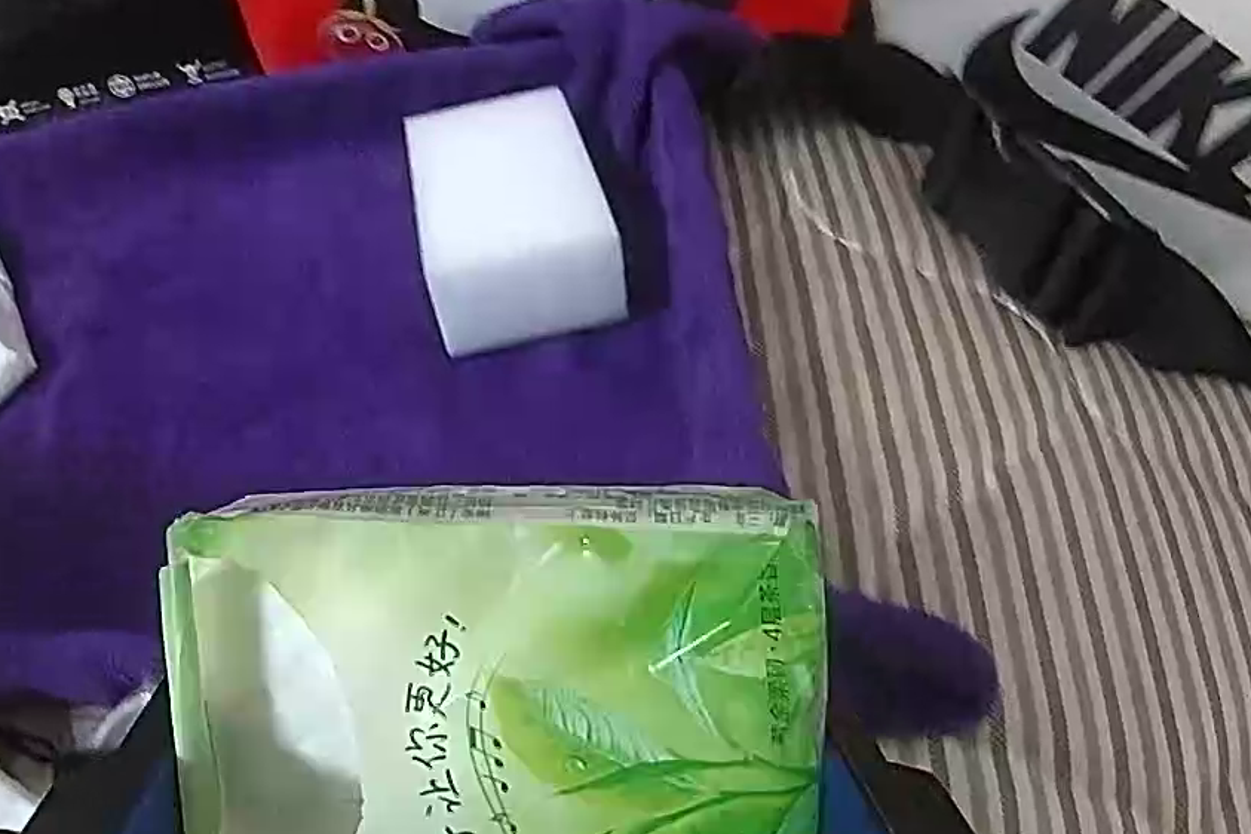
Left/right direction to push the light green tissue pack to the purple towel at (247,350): left.
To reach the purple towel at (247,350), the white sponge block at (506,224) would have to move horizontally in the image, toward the left.
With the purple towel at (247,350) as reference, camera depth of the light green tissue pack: closer.
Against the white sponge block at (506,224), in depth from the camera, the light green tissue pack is closer.
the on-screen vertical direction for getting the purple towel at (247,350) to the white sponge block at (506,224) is up
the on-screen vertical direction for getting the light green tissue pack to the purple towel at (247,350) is up
